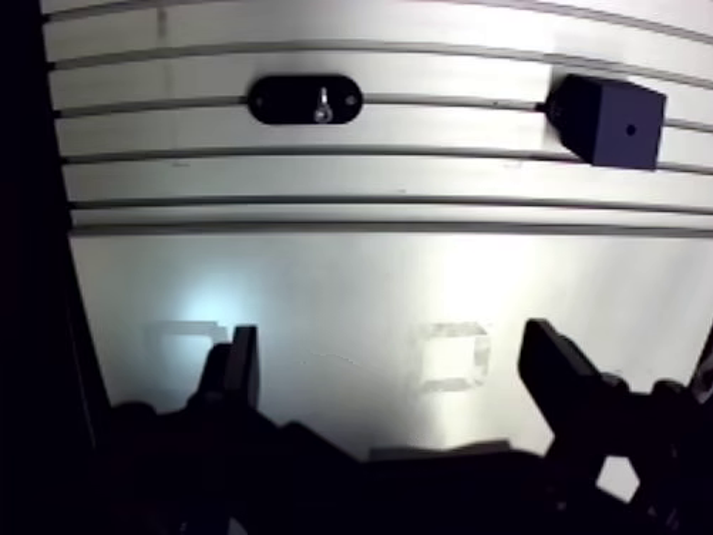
How far does the blue block at pixel column 608, row 121 sit from the black oval holder at pixel column 279, row 101? Answer in a sentence.
=> My estimate is 297 mm.
Roughly how long would you say the black oval holder at pixel column 279, row 101 is? Answer in a sentence.
=> It's 107 mm long.
I'm trying to tell which is farther from the camera, the blue block at pixel column 608, row 121 or the desk at pixel column 407, row 285. Answer in a sentence.
=> The desk is the more distant one.
